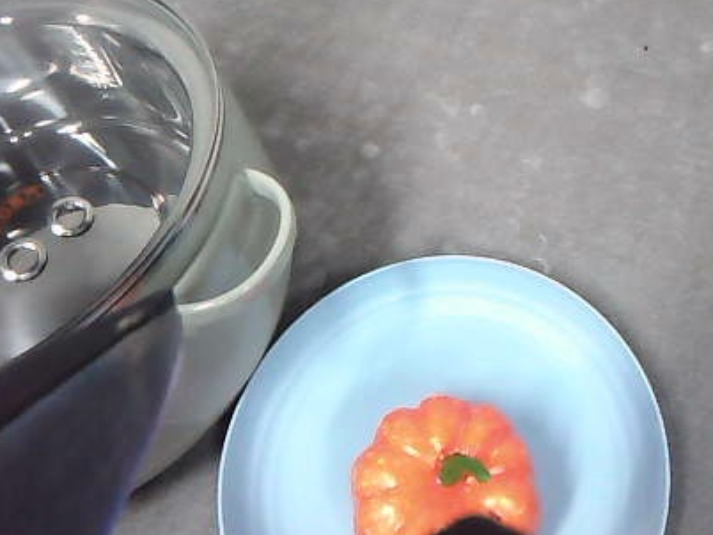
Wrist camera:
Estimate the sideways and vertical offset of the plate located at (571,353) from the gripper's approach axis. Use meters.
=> 0.055 m to the right / 0.162 m down
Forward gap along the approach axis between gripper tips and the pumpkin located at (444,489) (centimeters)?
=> 13.0 cm
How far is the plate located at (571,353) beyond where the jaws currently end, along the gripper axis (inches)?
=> 8.6 in
